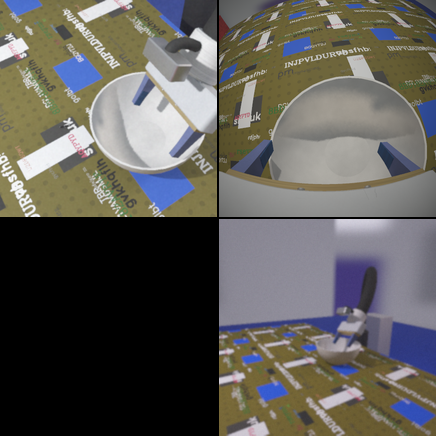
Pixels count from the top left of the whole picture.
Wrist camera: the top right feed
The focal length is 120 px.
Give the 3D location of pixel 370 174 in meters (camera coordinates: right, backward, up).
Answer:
(0.063, -0.146, -0.093)

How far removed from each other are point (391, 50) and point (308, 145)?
0.285 m

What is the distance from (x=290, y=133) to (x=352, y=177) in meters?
0.107

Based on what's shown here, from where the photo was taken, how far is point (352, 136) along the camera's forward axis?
0.176 m

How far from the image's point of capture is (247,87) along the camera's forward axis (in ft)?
0.817

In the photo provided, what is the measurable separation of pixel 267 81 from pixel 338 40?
0.204m

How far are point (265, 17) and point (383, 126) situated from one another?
28.84 inches

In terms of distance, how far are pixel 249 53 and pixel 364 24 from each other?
39.3cm

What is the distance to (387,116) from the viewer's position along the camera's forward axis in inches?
5.95

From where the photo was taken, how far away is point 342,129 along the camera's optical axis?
18.0 centimetres

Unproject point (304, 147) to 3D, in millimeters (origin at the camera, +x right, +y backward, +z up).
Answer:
(-32, -160, -55)

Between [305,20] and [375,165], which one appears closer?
[375,165]

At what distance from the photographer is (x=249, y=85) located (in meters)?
0.250

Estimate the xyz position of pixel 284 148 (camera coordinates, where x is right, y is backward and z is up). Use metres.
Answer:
(-0.052, -0.134, -0.049)

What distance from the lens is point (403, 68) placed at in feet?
0.725

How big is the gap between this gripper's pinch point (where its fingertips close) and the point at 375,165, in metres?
0.096

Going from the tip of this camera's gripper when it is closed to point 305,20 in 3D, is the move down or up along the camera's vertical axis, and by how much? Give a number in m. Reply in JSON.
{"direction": "up", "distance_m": 0.362}

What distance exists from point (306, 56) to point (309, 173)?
24.2 cm

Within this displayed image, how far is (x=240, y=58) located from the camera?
1.039ft

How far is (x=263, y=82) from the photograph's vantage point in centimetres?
24.7

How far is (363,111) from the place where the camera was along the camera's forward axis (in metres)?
0.170
